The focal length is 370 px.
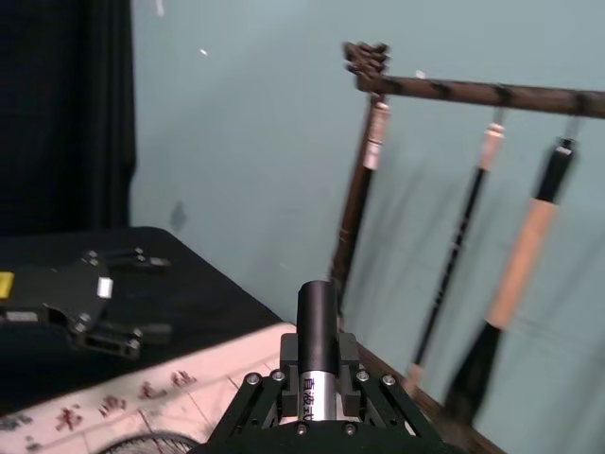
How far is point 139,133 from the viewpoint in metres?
0.849

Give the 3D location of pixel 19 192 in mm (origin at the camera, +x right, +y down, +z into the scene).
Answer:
(-644, -81, 833)

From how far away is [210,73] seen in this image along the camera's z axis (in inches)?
24.84

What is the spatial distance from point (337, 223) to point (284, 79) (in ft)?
0.715

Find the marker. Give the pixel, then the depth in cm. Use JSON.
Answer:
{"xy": [319, 327], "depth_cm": 16.0}

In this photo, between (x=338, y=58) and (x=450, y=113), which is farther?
(x=338, y=58)

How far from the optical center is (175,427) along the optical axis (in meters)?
0.342

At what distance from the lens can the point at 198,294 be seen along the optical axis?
0.546m

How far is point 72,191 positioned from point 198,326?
0.652 m

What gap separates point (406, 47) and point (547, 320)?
0.308 metres

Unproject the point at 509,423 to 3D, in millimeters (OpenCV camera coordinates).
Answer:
(202, 192, 362)

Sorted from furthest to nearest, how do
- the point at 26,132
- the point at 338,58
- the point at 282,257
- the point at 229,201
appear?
the point at 26,132 > the point at 229,201 > the point at 282,257 > the point at 338,58

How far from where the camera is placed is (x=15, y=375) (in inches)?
14.34

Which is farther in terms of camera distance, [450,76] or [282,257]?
[282,257]

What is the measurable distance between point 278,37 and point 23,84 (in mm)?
604

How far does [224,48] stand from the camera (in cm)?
59.7

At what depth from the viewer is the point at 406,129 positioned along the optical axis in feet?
1.359

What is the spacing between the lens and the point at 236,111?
599 millimetres
